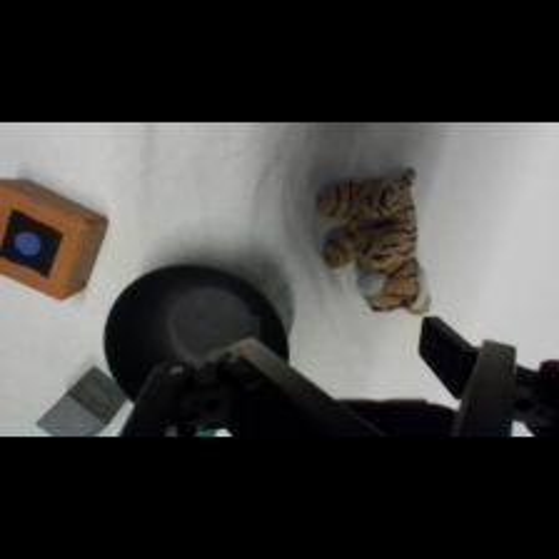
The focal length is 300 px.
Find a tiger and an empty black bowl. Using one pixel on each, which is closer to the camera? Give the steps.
Tiger: at (375, 243), depth ≈ 25.5 cm
Empty black bowl: at (193, 325), depth ≈ 34.2 cm
Comparison: 25.5 < 34.2
Closer: tiger
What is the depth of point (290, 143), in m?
0.29
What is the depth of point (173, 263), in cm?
32.6
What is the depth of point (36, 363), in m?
0.36
